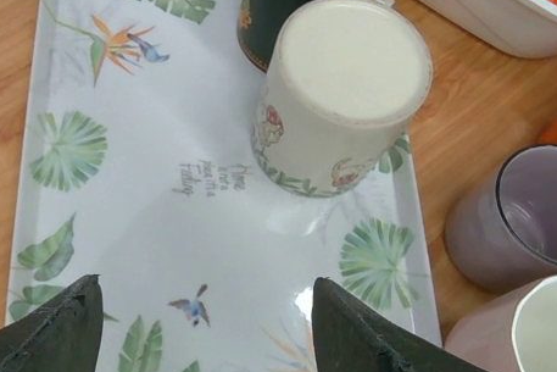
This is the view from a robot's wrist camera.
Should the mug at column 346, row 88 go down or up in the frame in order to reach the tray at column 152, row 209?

Down.

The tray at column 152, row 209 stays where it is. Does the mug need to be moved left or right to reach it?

Left.

